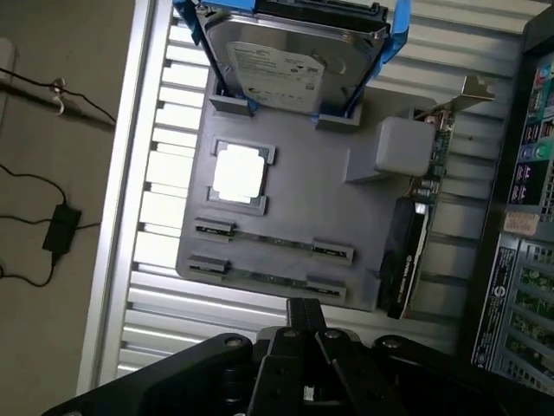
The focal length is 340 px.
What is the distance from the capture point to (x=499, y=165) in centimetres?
30.2

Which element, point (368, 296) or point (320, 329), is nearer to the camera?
point (320, 329)

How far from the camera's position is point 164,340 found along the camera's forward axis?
1.107 ft

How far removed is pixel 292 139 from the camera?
317 mm

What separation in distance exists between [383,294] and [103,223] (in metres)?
0.268

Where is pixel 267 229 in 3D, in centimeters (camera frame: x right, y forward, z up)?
(-0.8, 32.1, -1.6)

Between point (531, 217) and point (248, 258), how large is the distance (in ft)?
0.791

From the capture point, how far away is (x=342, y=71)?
0.687ft

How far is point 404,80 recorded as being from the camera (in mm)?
321

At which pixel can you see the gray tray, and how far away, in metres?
(329,208), 0.318 metres

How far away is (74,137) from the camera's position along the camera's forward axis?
1180 mm

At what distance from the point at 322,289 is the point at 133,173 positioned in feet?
0.695

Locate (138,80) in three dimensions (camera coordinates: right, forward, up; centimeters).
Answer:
(-13.4, 32.8, 12.8)

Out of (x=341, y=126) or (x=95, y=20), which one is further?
(x=95, y=20)

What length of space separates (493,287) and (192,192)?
11.48 inches

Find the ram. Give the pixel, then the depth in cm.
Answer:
[267,278], 32.4 cm

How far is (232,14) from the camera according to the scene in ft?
0.560

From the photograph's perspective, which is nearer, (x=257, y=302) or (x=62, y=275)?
(x=257, y=302)

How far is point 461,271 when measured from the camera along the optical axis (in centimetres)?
33.0
